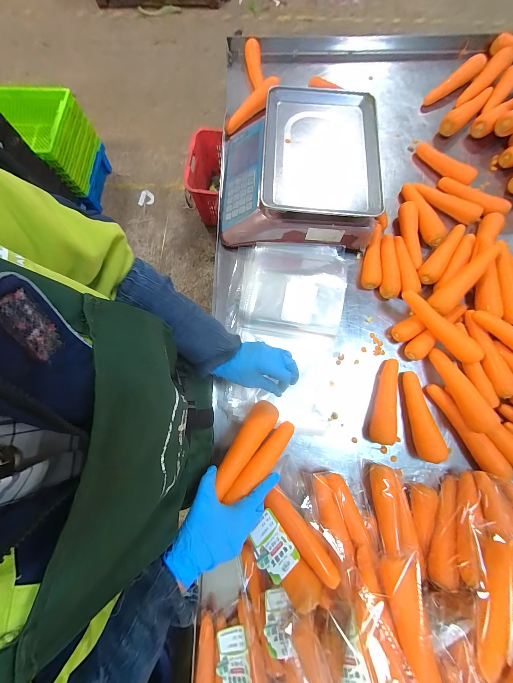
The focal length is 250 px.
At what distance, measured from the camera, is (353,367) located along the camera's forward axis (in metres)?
0.540

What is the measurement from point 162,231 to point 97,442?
1807 millimetres

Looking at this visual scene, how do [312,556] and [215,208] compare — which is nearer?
[312,556]

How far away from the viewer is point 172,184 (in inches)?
68.69

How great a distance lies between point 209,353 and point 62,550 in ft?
0.852

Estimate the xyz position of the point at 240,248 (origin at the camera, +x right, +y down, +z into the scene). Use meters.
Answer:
(-0.037, -0.219, 0.594)

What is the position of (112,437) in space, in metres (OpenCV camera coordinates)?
(-0.099, 0.067, 0.175)

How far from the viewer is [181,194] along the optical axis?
1.709 m

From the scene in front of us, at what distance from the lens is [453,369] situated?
49.6 cm

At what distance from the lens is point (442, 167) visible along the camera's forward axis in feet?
2.153

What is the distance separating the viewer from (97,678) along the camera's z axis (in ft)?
0.818

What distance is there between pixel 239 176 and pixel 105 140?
2023mm

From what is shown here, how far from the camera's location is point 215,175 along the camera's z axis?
1.650 metres

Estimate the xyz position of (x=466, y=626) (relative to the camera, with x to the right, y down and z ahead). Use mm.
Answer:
(280, 382, 337)

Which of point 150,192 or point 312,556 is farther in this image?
point 150,192

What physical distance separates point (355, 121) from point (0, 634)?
861 millimetres

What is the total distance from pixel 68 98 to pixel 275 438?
201.6cm

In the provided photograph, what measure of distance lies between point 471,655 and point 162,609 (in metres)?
0.386

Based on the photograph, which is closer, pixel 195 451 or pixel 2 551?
pixel 2 551

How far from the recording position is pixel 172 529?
300 mm

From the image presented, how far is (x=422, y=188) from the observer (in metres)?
0.638

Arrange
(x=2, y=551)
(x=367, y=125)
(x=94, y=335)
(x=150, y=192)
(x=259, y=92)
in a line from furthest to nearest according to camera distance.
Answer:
1. (x=150, y=192)
2. (x=259, y=92)
3. (x=367, y=125)
4. (x=94, y=335)
5. (x=2, y=551)

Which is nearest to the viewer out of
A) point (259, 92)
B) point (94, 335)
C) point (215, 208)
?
point (94, 335)
